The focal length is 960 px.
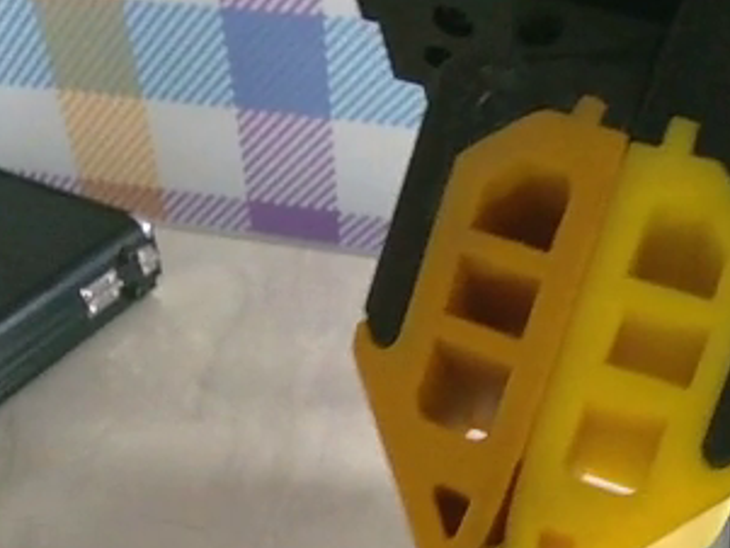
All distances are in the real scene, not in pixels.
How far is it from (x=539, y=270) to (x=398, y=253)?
0.018 metres

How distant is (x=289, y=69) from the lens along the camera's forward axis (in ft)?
2.641

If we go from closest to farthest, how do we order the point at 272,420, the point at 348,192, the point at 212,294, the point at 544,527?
the point at 544,527 → the point at 272,420 → the point at 212,294 → the point at 348,192

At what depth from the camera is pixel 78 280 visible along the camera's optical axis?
67.1cm

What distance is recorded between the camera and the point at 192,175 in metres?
0.899

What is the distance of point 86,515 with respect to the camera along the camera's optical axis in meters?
0.565

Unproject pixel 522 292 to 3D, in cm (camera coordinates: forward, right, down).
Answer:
(11.4, 1.9, 0.2)

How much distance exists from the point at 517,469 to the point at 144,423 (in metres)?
0.548

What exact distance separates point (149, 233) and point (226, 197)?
19.2 centimetres

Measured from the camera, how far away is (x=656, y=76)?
0.111m

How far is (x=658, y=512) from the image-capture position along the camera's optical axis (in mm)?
103

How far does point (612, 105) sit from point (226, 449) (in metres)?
0.521

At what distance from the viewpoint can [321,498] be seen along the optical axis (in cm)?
56.4

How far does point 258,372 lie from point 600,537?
1.865 feet

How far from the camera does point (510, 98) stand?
0.384 feet

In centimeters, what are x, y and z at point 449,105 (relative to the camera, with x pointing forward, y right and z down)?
(11.9, 1.1, -2.1)

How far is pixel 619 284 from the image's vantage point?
10.8cm

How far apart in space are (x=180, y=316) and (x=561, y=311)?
63.4 centimetres

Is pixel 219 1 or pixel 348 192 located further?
pixel 348 192

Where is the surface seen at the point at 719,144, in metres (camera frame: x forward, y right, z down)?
(0.107, 0.040, -0.015)

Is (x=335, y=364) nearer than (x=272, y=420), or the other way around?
(x=272, y=420)

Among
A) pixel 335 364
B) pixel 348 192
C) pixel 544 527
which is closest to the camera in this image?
pixel 544 527

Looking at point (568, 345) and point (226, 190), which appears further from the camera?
point (226, 190)
